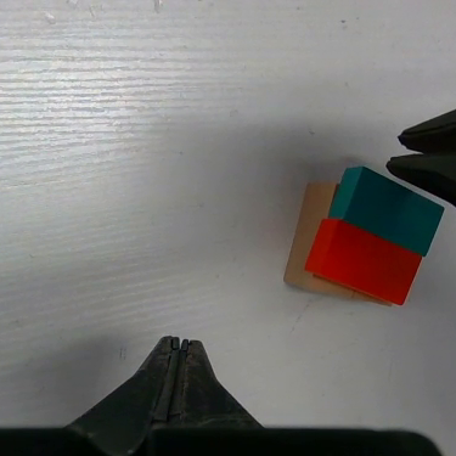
[request] To centre the teal block at <371, 201>, which direction would be productive to pan, left or right?
[reply] right
[request] Looking at a transparency of this image from the side where it reads correctly, is the teal block at <371, 201> to the left or right?
[reply] right
